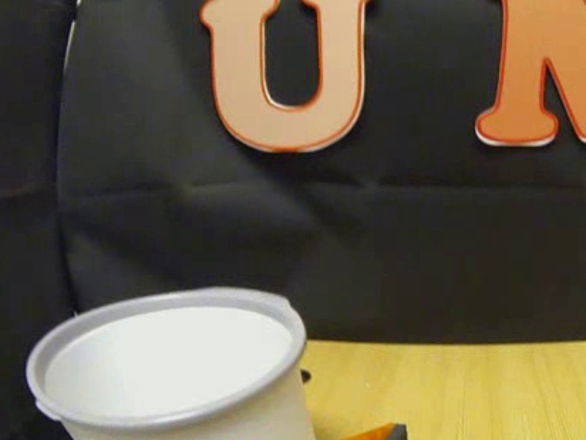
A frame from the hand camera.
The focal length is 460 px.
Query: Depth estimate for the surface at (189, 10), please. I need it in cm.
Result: roughly 77.0 centimetres
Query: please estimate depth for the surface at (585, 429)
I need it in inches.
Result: roughly 16.8 inches
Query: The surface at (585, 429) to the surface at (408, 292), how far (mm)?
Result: roughly 379 millimetres
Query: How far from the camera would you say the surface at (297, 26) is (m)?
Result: roughly 0.698 metres
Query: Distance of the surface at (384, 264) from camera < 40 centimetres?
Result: nope
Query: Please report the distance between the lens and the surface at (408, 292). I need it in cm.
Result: roughly 73.2 centimetres
